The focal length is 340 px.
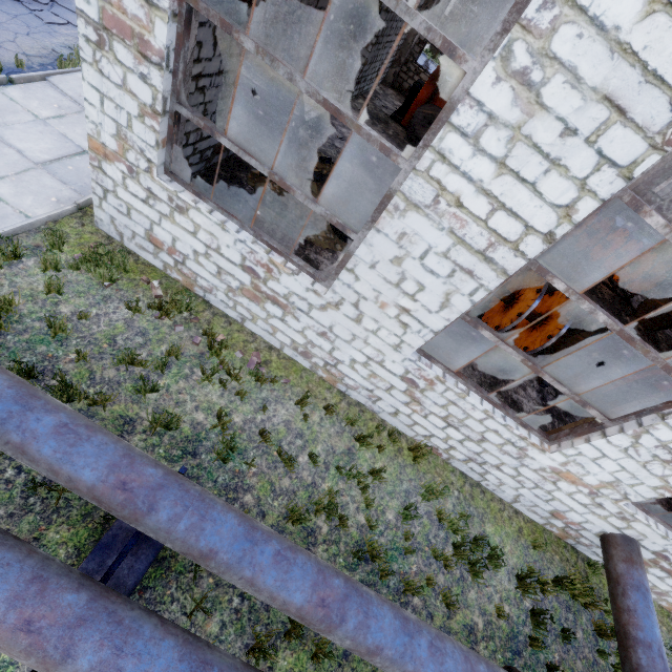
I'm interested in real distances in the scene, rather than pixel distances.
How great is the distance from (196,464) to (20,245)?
4.08 m

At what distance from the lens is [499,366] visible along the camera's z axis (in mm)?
8445

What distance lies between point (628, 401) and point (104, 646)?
11.3 meters

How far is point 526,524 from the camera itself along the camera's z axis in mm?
6844

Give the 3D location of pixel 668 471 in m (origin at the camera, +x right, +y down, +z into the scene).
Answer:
(4.82, 1.97, 4.88)

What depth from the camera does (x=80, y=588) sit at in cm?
275

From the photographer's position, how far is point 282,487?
5.05 meters

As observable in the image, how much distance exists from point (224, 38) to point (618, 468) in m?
9.27

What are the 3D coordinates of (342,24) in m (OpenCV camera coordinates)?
(0.23, -10.60, 11.44)

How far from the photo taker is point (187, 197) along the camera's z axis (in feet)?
15.8

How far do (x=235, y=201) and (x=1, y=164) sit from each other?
3.90 meters

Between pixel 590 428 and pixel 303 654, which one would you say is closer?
pixel 303 654

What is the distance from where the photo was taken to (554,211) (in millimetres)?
3281

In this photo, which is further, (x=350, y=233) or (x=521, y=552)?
(x=521, y=552)

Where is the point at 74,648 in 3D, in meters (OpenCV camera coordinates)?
(-1.96, 2.34, 2.52)

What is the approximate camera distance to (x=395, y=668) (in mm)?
3490

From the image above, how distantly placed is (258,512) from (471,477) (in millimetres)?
4365

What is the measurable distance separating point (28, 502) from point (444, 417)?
5.75m

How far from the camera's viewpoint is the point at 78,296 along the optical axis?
516cm

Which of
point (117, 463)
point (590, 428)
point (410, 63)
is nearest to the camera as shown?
point (117, 463)

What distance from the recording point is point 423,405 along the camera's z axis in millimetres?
5887

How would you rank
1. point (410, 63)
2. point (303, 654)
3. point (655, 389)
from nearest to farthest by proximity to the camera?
1. point (303, 654)
2. point (655, 389)
3. point (410, 63)

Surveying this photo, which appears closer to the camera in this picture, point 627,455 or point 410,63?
point 627,455
